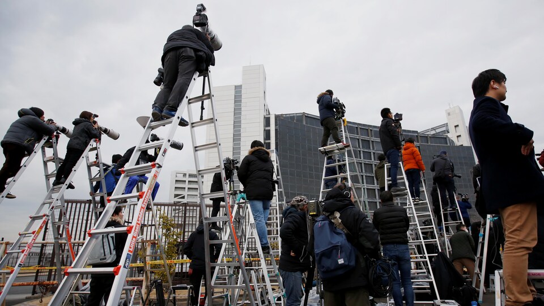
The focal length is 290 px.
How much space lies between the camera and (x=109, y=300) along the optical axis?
6.79 feet

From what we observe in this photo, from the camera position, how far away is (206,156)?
46.3 meters

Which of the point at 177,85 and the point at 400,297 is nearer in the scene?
the point at 177,85

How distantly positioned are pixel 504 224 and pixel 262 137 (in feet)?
141

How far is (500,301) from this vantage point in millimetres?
2312

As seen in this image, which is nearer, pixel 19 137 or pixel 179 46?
pixel 179 46

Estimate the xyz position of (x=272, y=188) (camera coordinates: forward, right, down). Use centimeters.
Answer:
(525, 2, 64)

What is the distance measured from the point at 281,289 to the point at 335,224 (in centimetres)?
199

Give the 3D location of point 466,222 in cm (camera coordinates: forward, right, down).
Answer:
(973, 651, 235)

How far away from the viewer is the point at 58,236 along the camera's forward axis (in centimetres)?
538

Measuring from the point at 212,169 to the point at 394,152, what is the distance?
5.01 m

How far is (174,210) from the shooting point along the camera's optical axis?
11.0m

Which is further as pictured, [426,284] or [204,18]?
[426,284]

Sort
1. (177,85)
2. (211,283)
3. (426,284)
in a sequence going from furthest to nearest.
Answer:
(426,284)
(211,283)
(177,85)

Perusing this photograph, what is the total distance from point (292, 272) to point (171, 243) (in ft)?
22.0

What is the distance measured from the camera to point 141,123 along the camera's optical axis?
409cm

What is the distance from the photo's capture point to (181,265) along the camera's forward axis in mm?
10703

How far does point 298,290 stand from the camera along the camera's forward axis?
14.9ft

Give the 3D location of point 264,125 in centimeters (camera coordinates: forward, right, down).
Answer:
(4653, -123, -441)

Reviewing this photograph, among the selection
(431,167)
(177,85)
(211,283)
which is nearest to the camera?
(177,85)

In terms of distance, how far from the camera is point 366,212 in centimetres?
802

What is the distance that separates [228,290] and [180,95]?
4.03m

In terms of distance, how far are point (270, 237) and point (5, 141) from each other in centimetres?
586
